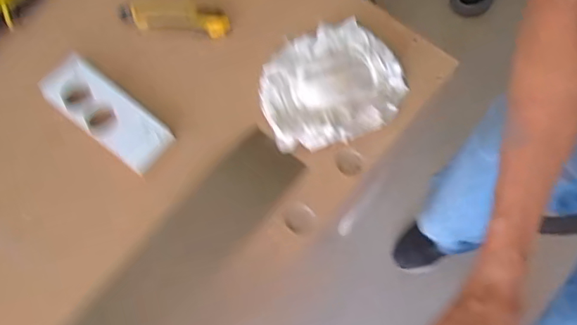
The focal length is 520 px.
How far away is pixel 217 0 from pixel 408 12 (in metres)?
0.99

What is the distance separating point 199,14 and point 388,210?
738mm

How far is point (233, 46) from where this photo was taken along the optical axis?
0.73m

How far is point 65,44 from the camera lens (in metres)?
0.78

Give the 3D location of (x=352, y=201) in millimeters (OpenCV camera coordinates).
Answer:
(155, 94, 1239)

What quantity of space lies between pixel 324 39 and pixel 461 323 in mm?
431

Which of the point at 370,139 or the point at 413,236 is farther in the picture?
the point at 413,236

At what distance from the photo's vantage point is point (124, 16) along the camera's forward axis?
0.73 meters

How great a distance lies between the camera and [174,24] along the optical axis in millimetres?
718

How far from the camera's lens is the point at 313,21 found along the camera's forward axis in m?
0.73

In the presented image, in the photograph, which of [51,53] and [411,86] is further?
[51,53]

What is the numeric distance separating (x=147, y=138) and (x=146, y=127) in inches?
0.54

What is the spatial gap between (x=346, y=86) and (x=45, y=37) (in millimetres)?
447

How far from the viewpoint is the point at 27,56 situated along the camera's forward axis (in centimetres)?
75.1

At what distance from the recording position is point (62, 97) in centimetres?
67.9

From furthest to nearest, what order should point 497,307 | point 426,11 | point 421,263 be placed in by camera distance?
1. point 426,11
2. point 421,263
3. point 497,307

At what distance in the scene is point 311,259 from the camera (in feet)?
4.09

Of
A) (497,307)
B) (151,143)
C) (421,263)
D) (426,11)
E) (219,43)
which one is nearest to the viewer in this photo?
(497,307)

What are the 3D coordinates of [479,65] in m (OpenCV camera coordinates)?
(0.474, -0.240, 1.279)

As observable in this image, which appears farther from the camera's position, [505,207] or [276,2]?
[276,2]

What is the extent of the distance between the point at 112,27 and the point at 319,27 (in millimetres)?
327

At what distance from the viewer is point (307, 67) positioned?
0.68 meters

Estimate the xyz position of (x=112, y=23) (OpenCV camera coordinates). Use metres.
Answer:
(-0.272, -0.215, 0.799)
